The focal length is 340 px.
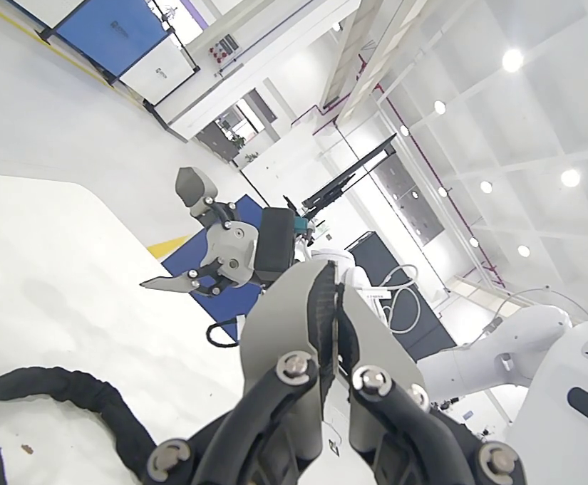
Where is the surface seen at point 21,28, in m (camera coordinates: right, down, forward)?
(-2.378, -1.870, 3.277)

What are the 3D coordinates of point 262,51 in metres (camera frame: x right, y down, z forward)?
(-0.417, -2.613, 5.080)

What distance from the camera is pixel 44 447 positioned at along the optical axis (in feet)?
0.934

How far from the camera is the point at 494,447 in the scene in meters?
0.064

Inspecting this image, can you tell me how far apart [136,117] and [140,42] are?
2.833 ft

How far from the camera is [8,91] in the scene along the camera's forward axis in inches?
90.43

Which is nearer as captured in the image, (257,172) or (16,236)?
(16,236)

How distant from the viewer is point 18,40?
3.045 metres

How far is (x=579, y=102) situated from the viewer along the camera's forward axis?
3325 millimetres

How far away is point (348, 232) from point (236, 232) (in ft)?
21.227

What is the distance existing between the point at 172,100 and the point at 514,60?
4.648m

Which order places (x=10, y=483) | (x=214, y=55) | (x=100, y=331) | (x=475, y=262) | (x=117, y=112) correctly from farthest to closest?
(x=475, y=262), (x=214, y=55), (x=117, y=112), (x=100, y=331), (x=10, y=483)

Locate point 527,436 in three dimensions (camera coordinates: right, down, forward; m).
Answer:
(0.284, 0.234, 0.352)

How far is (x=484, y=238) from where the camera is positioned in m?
6.522

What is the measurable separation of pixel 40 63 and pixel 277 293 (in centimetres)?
399.2

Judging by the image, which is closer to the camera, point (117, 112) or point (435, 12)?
point (117, 112)

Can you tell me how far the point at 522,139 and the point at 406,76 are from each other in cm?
263.4

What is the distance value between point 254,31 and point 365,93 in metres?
2.722

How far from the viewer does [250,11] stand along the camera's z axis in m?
5.038

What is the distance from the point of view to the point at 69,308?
0.449 m

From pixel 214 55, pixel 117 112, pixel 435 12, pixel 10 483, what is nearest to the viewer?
pixel 10 483

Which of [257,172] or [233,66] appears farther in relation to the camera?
[257,172]

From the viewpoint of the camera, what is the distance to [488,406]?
466.3 cm
